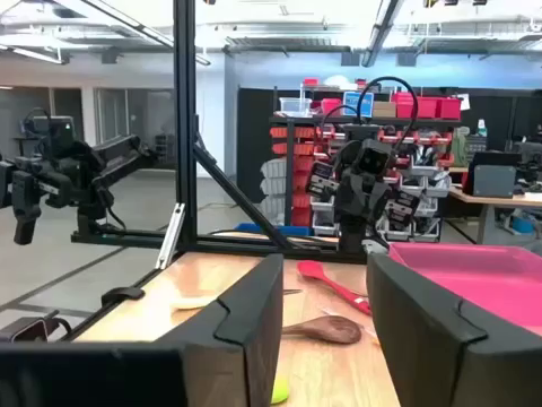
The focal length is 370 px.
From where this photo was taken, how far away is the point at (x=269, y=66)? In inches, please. 194.2 inches
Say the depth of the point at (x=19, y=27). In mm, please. 4803 millimeters
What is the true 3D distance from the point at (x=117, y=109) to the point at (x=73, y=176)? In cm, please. 476.5 centimeters
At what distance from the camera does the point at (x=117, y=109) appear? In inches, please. 198.5 inches
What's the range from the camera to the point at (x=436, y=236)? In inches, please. 87.7 inches
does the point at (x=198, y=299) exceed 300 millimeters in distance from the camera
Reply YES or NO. YES
